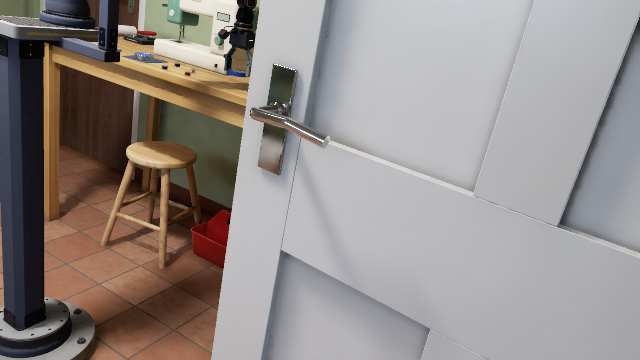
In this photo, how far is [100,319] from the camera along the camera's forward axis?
171.1cm

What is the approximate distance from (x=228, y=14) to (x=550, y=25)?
149.1cm

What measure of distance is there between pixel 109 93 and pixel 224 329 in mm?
2417

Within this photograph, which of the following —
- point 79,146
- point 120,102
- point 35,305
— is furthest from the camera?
point 79,146

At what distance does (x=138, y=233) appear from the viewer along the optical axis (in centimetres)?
231.4

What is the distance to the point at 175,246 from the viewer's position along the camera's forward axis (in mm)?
2266

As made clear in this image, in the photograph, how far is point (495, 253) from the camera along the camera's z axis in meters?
0.538

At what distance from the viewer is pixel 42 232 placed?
4.580ft

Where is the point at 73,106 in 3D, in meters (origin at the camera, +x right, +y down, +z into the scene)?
(-1.537, -0.458, 3.042)

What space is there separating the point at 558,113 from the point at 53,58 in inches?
81.99

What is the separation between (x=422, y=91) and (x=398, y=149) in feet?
0.249

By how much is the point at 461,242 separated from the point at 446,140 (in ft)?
0.387

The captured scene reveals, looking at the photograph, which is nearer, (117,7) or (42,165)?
(117,7)

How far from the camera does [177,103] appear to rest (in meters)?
1.727

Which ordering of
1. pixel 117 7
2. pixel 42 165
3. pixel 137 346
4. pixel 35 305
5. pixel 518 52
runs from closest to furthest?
pixel 518 52 → pixel 117 7 → pixel 42 165 → pixel 35 305 → pixel 137 346

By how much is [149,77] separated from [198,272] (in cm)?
84.5

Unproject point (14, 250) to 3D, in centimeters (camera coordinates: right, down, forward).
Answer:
(-84.6, 19.5, 135.2)

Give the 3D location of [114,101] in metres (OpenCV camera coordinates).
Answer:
(-1.199, -0.458, 2.846)

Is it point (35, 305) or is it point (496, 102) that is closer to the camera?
point (496, 102)

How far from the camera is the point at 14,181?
1.284m

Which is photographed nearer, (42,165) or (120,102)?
(42,165)

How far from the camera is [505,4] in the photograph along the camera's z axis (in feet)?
1.640

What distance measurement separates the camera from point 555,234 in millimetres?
500
